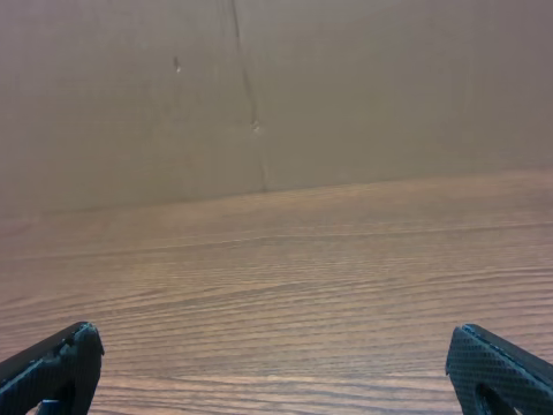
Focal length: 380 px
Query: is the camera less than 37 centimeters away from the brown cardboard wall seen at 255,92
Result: no
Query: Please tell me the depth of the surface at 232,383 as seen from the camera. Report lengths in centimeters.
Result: 30.7 centimeters
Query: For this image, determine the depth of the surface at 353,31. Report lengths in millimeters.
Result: 517 millimeters
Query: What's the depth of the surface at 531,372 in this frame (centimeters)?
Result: 6.7 centimeters
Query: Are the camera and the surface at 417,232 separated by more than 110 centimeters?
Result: no
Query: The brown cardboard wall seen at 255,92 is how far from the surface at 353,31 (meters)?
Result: 0.164 meters
